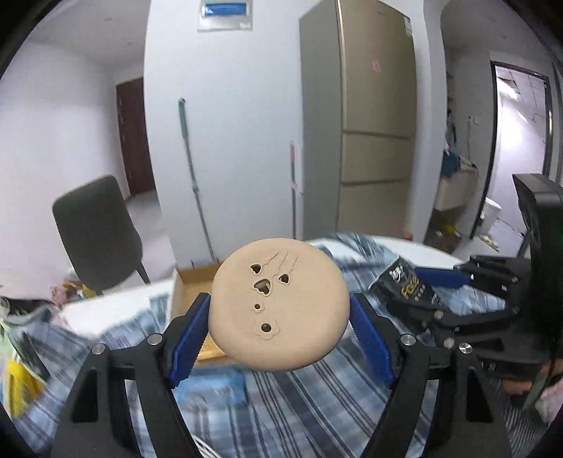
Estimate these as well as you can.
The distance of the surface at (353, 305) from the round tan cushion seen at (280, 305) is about 4.1cm.
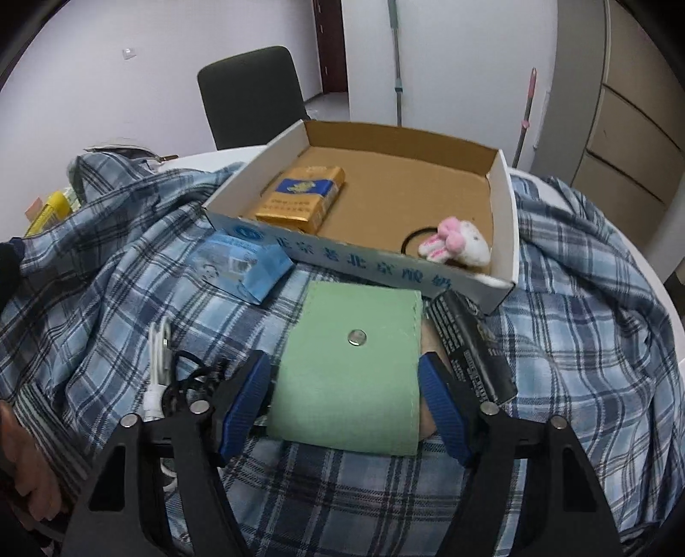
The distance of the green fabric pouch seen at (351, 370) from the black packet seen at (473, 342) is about 6.0cm.
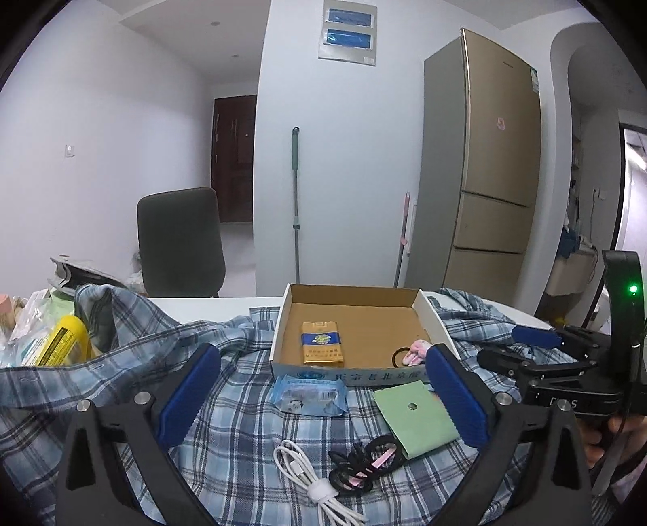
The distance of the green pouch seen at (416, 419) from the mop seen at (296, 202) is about 128.5cm.
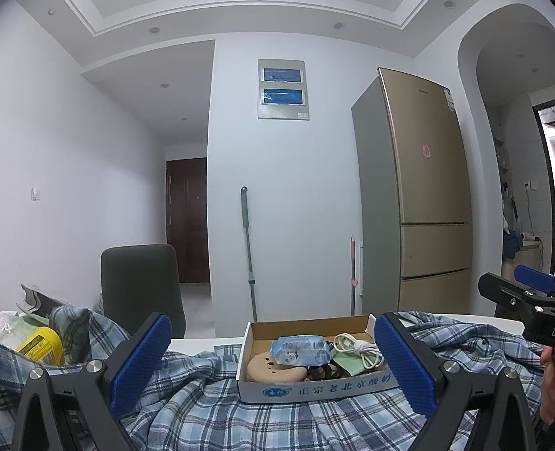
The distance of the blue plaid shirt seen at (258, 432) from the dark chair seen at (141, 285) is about 91.8cm.
